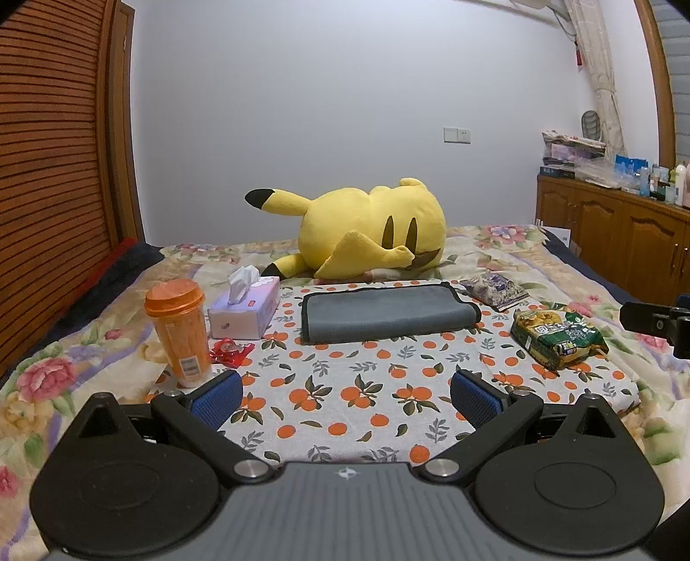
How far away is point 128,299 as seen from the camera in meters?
0.641

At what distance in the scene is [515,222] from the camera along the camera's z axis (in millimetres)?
1892

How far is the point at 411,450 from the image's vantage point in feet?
0.954

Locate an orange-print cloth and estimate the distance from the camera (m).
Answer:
(359, 384), 0.401 m

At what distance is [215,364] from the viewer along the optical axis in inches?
17.61

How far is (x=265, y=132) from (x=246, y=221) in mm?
531

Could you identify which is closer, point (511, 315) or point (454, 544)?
point (454, 544)

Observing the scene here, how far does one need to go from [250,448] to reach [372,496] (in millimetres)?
300

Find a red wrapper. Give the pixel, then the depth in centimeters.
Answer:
(231,351), 45.6 centimeters

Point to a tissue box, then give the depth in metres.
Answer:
[246, 312], 0.497 metres

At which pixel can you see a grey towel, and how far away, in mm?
(385, 314), 548 mm

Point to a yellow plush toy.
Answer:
(368, 232)

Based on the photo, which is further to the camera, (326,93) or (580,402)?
(326,93)

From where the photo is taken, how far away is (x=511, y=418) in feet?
0.250

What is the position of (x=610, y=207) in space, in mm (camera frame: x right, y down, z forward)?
(1279, -373, 1142)

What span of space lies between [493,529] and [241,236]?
6.407 ft

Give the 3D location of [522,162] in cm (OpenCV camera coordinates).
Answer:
(113.2, -77.0, 175.1)

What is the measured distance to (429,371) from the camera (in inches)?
16.46

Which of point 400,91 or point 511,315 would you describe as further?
point 400,91

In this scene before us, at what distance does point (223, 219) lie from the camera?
71.26 inches

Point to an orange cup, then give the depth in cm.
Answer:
[178, 332], 35.9 cm

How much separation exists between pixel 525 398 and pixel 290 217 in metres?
1.825

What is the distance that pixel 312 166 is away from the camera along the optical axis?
1.741 metres
